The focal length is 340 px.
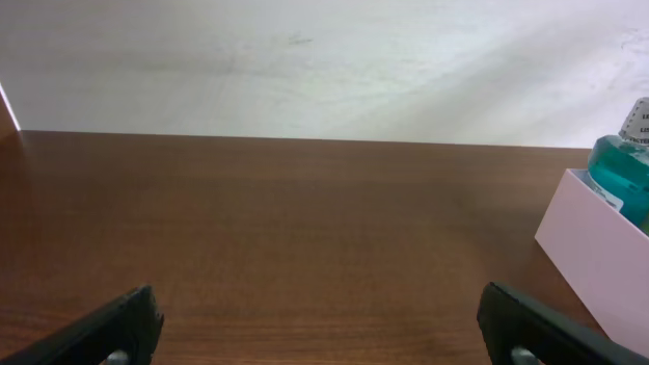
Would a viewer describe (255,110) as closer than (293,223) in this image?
No

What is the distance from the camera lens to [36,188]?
44.9cm

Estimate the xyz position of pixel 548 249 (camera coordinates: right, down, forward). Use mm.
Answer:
(244, 72, 365)

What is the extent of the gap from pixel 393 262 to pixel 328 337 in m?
0.11

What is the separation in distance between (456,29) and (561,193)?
31.3cm

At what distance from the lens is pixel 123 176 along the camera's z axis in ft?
1.60

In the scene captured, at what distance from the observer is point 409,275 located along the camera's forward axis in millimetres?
332

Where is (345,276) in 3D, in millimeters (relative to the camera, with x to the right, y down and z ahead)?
(20, 91, 329)

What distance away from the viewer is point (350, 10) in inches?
20.52

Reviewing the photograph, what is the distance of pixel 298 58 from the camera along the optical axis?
21.97 inches

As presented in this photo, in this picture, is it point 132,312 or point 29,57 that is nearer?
point 132,312

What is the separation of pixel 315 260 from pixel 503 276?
0.618 ft

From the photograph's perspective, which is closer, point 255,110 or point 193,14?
point 193,14

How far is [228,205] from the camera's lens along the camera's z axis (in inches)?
16.84

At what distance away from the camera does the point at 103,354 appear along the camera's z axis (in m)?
0.07

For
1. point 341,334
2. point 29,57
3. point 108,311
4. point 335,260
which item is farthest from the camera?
point 29,57

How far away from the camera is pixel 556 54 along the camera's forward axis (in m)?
0.55

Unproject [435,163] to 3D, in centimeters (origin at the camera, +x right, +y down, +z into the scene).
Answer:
(18.1, -3.0, 55.0)

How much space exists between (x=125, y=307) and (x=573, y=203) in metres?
0.39

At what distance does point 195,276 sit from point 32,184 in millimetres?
324

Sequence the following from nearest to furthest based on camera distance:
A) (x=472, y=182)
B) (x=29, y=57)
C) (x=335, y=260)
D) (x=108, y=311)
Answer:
(x=108, y=311)
(x=335, y=260)
(x=472, y=182)
(x=29, y=57)

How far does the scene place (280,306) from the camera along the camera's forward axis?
29.6 centimetres

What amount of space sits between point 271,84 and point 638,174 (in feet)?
1.61
